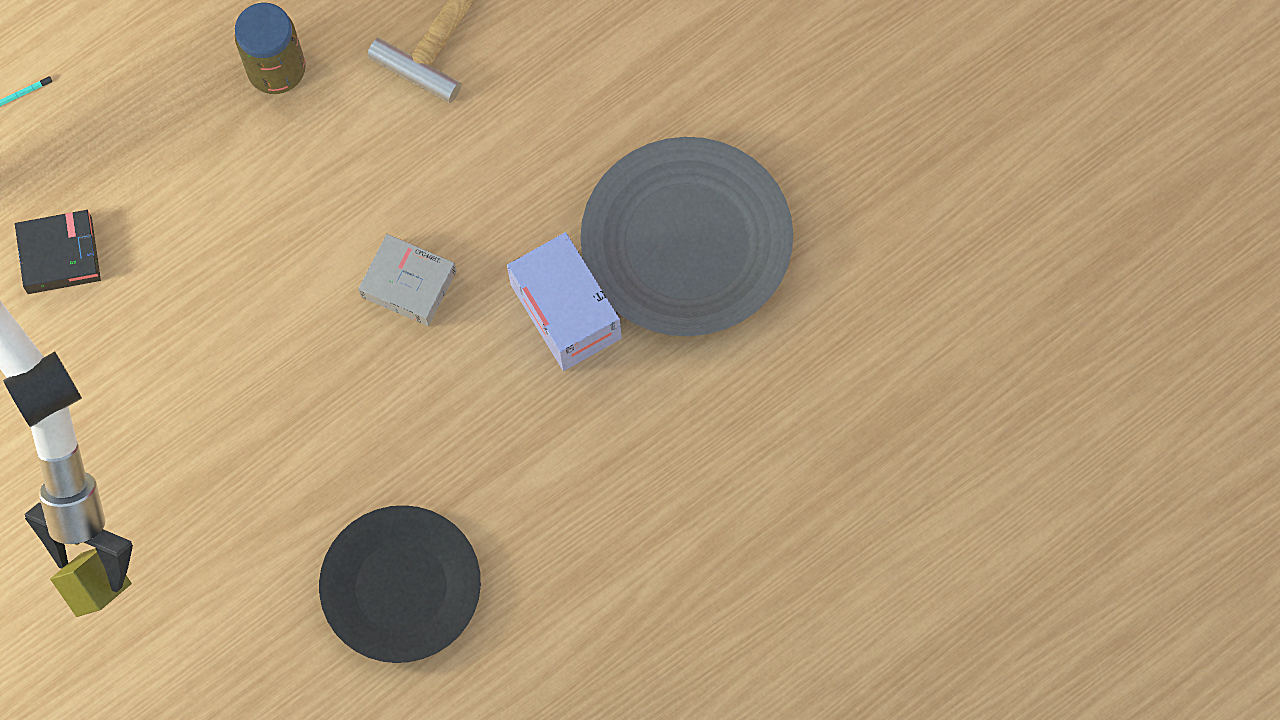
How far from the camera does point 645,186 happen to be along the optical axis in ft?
11.866

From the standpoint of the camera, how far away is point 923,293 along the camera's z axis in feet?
11.733

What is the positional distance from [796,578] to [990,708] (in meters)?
0.250

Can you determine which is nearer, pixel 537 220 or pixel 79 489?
pixel 79 489

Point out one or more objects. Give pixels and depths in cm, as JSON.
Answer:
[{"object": "box", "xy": [564, 301], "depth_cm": 351.3}]

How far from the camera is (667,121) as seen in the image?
3.649 metres

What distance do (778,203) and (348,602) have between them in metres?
0.652

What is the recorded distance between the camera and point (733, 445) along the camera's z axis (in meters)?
3.527

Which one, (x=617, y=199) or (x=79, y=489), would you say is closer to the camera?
(x=79, y=489)

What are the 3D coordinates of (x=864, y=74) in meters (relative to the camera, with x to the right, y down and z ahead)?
(0.255, -0.325, 3.660)

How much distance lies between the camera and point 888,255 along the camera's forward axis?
3.591 meters

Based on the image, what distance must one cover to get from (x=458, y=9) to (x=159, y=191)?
1.305 feet

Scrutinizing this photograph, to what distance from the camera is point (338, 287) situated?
3598 mm

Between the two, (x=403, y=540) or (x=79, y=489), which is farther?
(x=403, y=540)

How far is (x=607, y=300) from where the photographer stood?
3.511 m

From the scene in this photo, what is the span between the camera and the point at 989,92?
3.649 metres

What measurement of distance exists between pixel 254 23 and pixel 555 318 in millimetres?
475

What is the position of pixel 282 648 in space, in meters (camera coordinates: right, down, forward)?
(-0.386, 0.311, 3.470)
